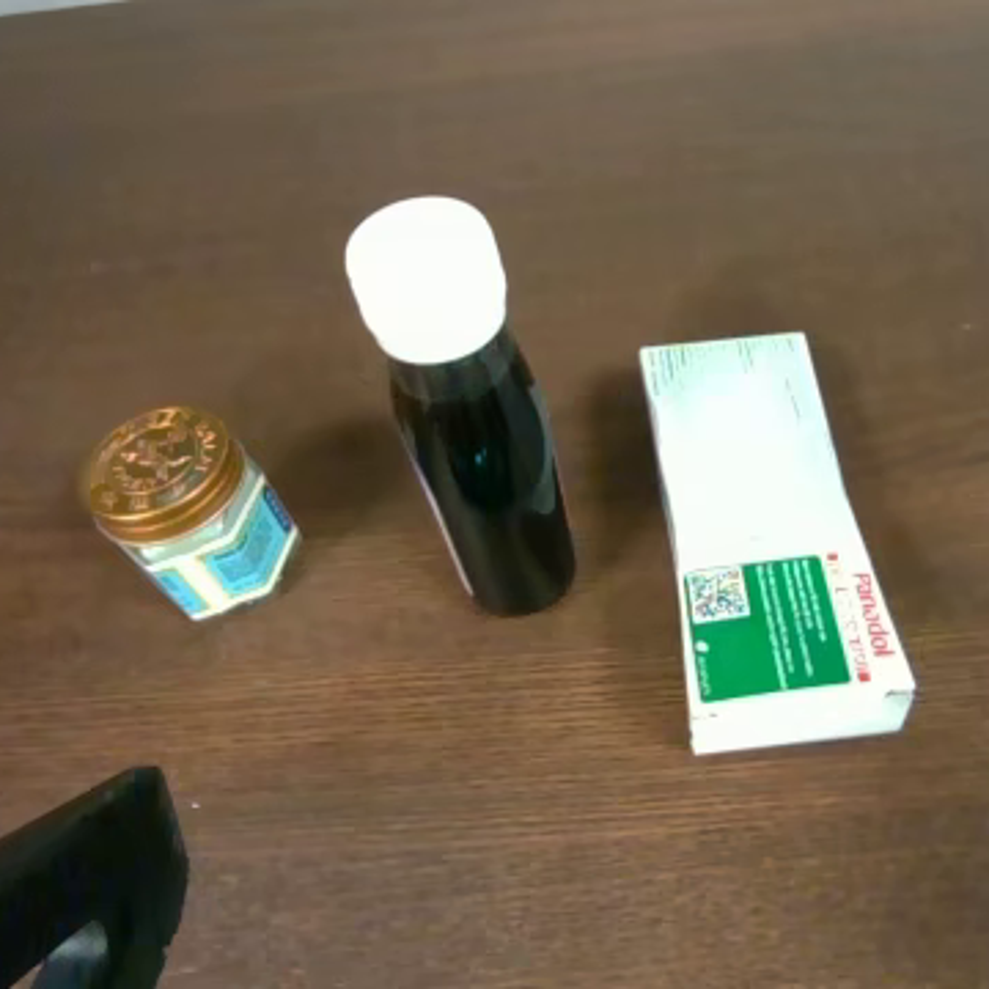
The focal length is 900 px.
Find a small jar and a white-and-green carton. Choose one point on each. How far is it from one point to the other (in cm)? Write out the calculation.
Small jar: at (182, 495), depth ≈ 22.3 cm
White-and-green carton: at (798, 668), depth ≈ 20.2 cm
Offset across the image ≈ 15.5 cm
Depth offset = 22.3 − 20.2 = 2.1 cm
Distance = √(offset across the image² + depth offset²) = √(15.5² + 2.1²) = 15.6 cm
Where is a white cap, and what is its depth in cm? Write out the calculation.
Location: (418, 256)
Opposite edges: (402, 200), (454, 357)
Span in pixels = √((454 − 402)² + (357 − 200)²) = 165 px
Real span ≈ 3.4 cm
Distance = focal length × real span / span in pixels = 900 × 3.4 / 165 = 18.5 cm
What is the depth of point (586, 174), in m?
0.38
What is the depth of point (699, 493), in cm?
23.4
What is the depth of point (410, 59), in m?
0.46
